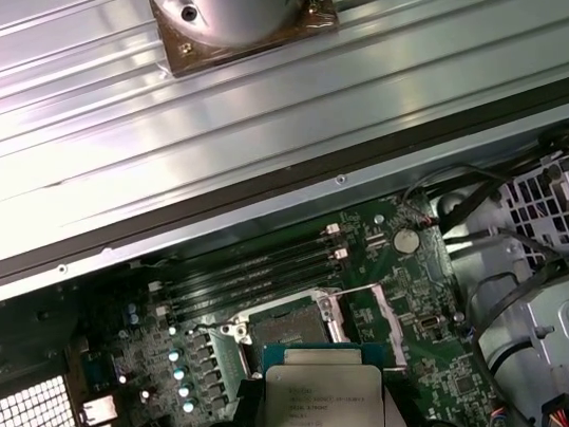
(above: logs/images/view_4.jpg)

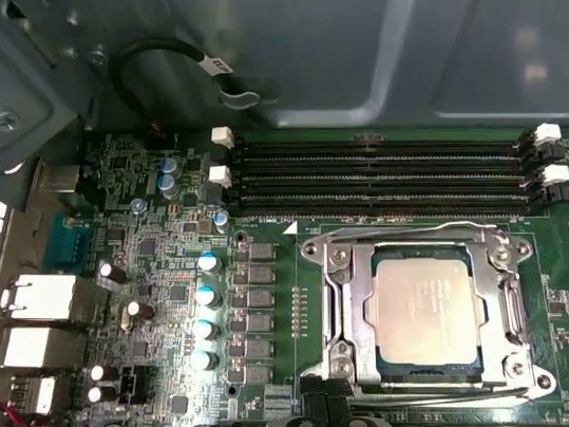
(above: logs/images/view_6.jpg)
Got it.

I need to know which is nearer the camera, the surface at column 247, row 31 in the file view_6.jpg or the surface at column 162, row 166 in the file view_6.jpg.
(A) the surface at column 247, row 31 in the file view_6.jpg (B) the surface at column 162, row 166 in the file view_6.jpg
A
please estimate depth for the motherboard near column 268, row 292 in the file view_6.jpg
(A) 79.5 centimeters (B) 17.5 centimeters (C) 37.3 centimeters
B
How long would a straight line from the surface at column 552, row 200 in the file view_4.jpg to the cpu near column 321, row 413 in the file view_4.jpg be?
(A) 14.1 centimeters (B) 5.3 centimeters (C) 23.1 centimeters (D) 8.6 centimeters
C
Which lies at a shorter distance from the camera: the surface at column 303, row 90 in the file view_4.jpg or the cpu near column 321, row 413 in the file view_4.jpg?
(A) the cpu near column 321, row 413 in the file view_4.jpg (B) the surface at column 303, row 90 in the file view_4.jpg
A
